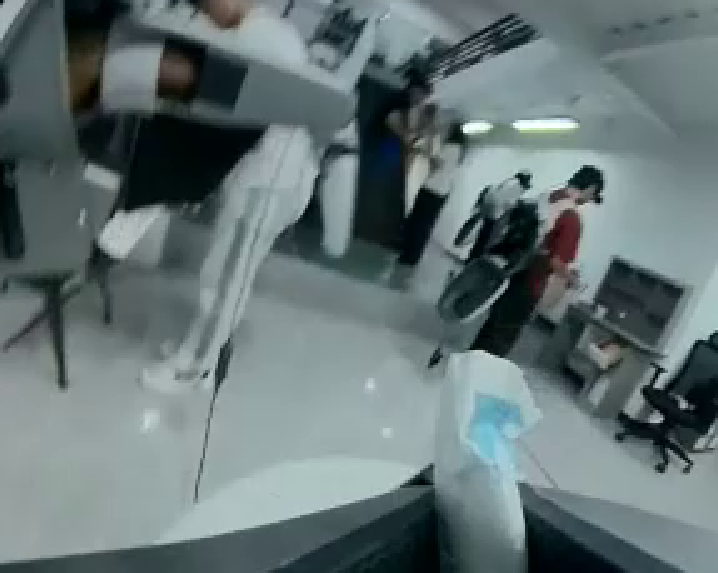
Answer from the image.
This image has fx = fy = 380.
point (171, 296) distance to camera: 2.096 m.
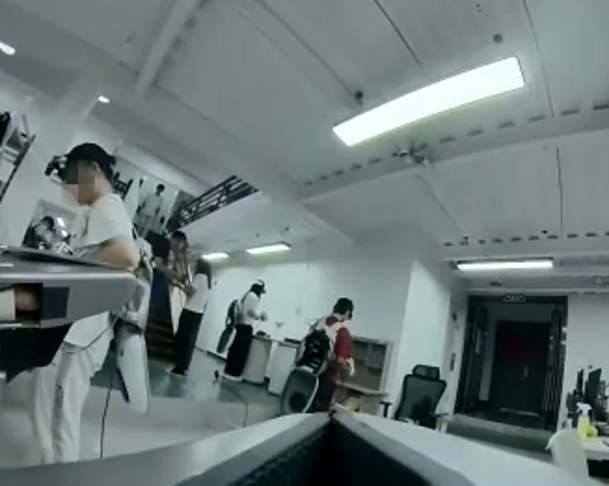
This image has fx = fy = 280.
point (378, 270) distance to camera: 3.531 m.
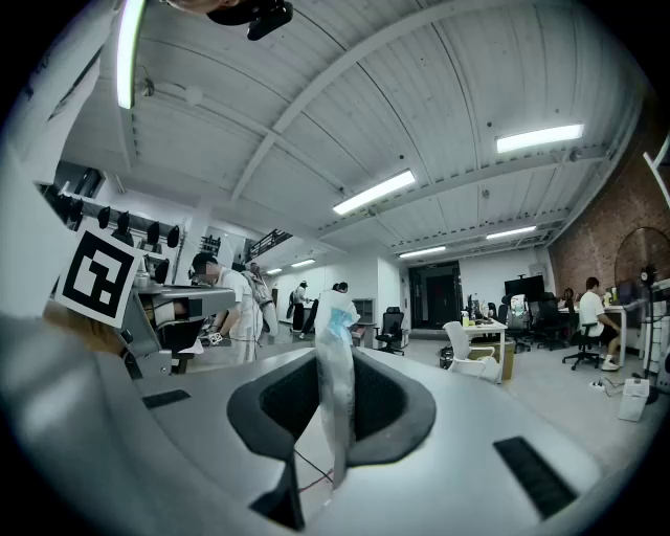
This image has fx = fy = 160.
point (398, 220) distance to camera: 3.116 m.
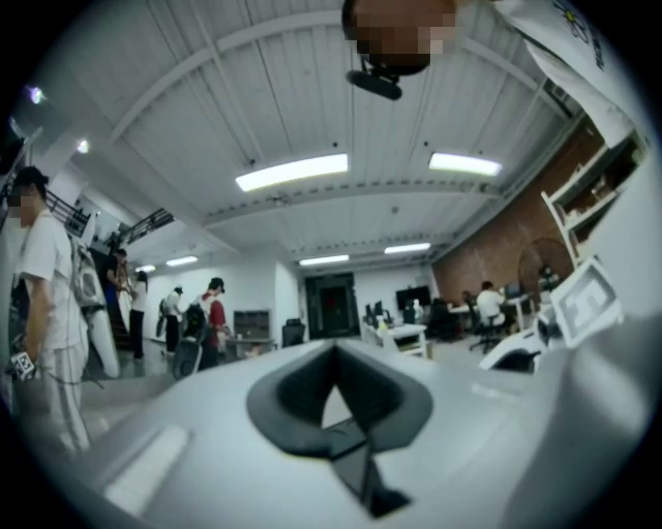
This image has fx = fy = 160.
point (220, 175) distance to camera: 1.635 m.
